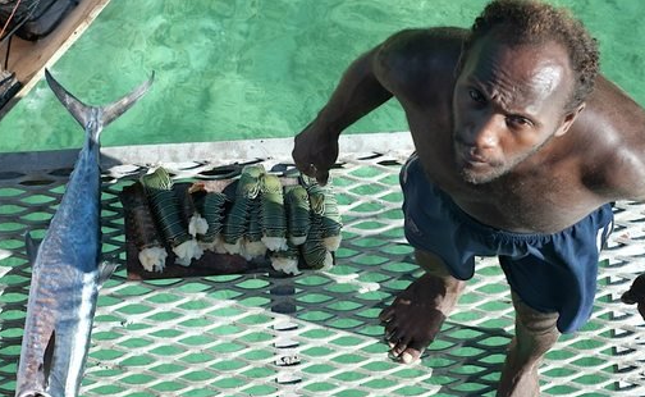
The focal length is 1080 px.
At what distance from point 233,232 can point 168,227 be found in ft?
0.67

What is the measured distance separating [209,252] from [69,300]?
0.46m

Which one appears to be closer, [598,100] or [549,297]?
[598,100]

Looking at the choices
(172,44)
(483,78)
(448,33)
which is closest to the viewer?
(483,78)

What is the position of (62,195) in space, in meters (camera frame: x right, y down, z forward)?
(-0.85, -0.01, 3.50)

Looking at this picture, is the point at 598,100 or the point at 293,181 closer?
the point at 598,100

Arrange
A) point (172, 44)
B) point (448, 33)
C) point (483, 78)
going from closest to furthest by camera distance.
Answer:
point (483, 78), point (448, 33), point (172, 44)

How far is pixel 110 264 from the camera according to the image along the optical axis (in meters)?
3.37

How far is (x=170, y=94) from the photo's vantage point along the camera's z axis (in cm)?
518

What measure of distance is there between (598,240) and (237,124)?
2.64 meters

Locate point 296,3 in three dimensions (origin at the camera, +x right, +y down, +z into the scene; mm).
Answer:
(-131, -974, 5358)

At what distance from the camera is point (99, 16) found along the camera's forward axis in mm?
5243

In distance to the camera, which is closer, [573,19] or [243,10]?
[573,19]

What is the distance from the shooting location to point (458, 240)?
9.25ft

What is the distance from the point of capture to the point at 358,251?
11.6 feet

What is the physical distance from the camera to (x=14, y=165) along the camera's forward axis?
3452 millimetres

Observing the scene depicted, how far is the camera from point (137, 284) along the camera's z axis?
3506 millimetres

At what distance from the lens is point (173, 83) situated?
5197 millimetres

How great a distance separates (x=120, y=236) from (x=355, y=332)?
838 millimetres

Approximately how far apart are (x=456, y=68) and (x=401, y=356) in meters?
1.36

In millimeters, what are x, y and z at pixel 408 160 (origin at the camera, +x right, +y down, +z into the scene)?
(241, -105, 2999)

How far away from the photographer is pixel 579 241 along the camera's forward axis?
270 cm

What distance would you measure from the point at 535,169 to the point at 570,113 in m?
0.29
